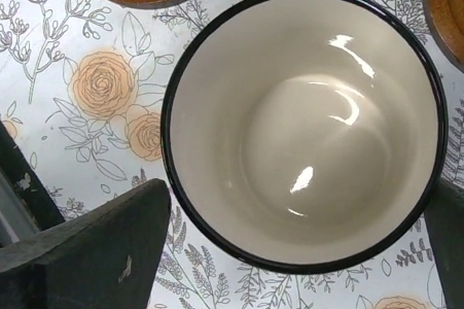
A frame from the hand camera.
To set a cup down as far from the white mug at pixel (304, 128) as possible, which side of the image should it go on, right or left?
left
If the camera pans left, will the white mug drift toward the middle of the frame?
no
